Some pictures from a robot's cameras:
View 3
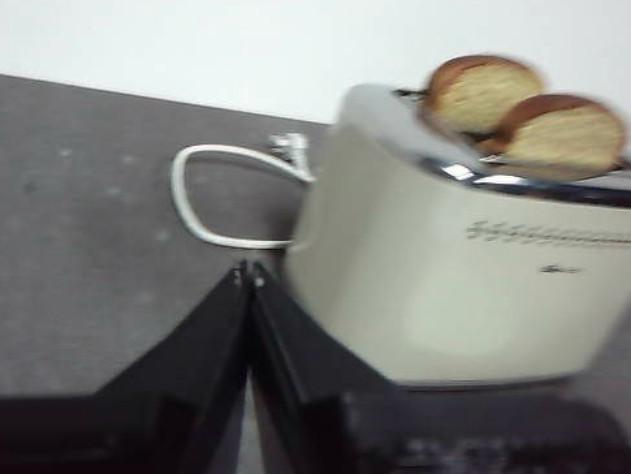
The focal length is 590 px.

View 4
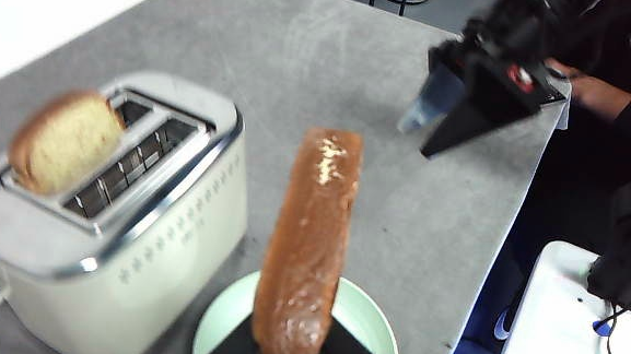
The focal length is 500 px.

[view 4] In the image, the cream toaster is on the left.
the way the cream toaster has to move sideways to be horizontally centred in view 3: left.
